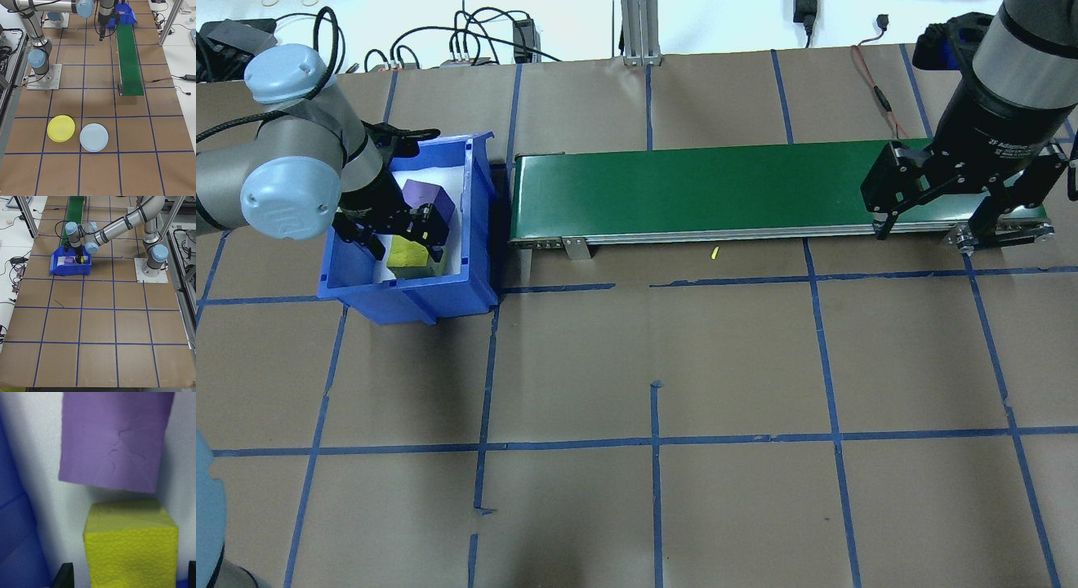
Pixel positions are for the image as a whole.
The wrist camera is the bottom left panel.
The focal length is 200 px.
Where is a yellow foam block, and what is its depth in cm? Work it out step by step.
Position in the image: (131, 556)
Edge pixels: (85, 549), (177, 549)
Span in the image = 177 - 85 = 92 px
Actual span ≈ 6.4 cm
Distance = focal length · actual span / span in the image = 200 · 6.4 / 92 = 13.9 cm
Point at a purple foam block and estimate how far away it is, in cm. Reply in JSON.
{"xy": [115, 440], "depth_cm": 11.6}
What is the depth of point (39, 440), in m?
0.179
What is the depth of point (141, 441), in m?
0.115
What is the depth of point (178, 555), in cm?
21.2
